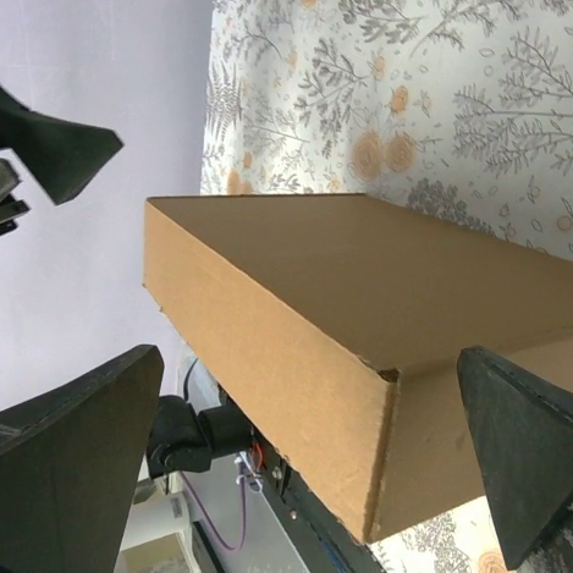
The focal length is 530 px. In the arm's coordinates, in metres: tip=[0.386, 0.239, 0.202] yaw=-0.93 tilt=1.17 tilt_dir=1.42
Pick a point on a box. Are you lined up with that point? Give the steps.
Box: pixel (328, 295)
Spot straight below the gripper: (430, 329)
Error right in the picture ≈ -0.045 m
Error up in the picture ≈ 0.005 m
Picture right, in the arm's axes = (cos(yaw), sin(yaw)) = (cos(-0.93), sin(-0.93)) = (0.598, -0.802)
Picture up, in the arm's axes = (-sin(yaw), cos(yaw)) = (0.802, 0.598)
Move = error right × picture right + error up × picture up = -0.045 × (0.598, -0.802) + 0.005 × (0.802, 0.598) = (-0.023, 0.039) m
Goal = tip + move = (0.386, 0.239) + (-0.023, 0.039) = (0.363, 0.278) m
Distance to move = √((-0.023)² + 0.039²) = 0.045 m
Lined up (within 0.02 m)? 0.045 ≥ 0.02, so no
